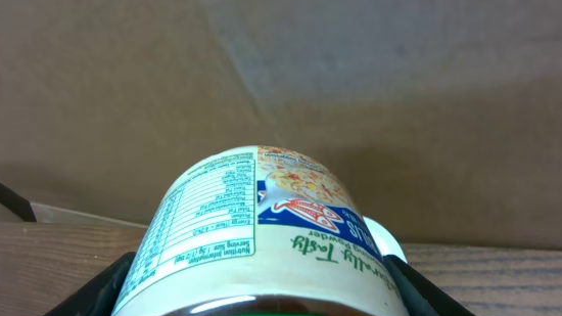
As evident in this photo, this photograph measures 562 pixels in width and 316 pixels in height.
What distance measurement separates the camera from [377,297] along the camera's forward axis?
6.1cm

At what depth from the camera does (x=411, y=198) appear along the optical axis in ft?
0.66

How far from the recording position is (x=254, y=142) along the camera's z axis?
207mm

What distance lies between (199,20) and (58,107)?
6.82 inches

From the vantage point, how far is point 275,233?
0.201 ft

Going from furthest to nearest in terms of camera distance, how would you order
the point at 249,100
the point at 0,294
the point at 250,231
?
1. the point at 0,294
2. the point at 249,100
3. the point at 250,231

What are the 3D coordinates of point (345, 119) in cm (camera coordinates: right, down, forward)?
(3.3, -2.0, 17.0)

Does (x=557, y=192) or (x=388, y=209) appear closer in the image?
(x=557, y=192)

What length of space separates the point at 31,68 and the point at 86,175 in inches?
5.56

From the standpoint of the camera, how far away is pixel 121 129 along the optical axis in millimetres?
247

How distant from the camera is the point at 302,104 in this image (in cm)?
17.2

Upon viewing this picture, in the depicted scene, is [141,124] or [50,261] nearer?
[141,124]

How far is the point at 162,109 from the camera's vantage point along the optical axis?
8.37 inches

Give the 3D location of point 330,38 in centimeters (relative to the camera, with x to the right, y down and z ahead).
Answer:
(2.1, -5.0, 13.8)

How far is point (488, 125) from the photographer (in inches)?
5.76

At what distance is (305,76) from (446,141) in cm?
7.4

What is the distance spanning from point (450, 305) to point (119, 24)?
18.5 cm

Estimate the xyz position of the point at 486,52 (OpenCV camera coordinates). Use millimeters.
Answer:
(76, -39, 123)

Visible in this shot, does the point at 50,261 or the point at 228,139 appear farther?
the point at 50,261

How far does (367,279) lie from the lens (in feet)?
0.21

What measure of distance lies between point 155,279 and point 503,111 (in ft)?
0.48

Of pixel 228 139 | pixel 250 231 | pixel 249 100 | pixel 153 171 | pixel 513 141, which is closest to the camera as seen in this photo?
pixel 250 231
